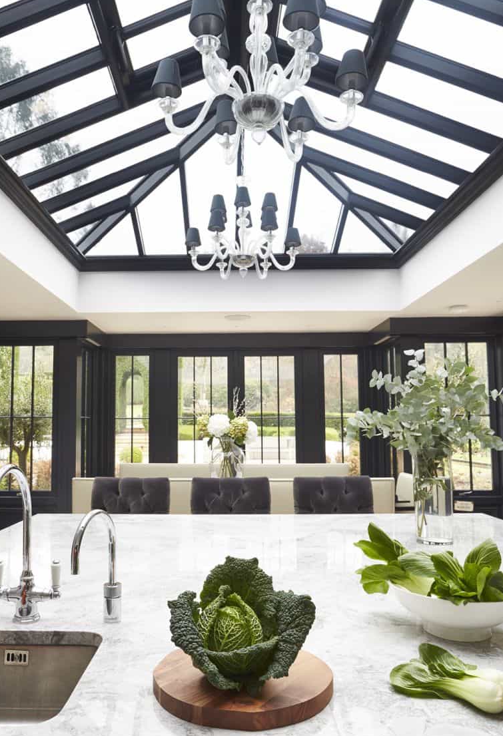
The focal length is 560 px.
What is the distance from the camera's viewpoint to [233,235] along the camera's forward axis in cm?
547

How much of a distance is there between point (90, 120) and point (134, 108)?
33 centimetres

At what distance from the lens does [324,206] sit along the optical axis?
5.24 metres

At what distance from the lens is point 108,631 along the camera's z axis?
1228 mm

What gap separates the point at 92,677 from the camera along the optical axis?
3.30ft

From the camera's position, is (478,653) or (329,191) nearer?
(478,653)

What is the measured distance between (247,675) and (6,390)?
5.99 meters

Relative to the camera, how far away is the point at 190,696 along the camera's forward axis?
0.88 m

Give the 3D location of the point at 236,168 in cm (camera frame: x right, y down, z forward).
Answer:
(-13, -173, 483)

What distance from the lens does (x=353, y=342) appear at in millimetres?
7123

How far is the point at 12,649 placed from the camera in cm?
122

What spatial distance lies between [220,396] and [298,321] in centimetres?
154

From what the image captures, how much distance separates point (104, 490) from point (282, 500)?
4.62 feet

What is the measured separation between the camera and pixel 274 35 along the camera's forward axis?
355 centimetres

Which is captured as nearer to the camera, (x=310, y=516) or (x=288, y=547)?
(x=288, y=547)

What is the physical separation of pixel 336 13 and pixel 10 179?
222cm

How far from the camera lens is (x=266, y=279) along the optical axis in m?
5.63

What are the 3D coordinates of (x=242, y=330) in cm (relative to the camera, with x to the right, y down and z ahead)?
(-11, -47, 689)

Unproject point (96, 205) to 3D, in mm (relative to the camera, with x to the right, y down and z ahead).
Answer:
(-1369, -1436, 4917)

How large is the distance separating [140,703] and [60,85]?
3.36 meters

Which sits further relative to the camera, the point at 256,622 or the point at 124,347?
the point at 124,347

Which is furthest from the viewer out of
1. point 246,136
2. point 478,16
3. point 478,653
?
point 246,136

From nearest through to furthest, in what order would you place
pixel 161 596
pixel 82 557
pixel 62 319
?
pixel 161 596 < pixel 82 557 < pixel 62 319
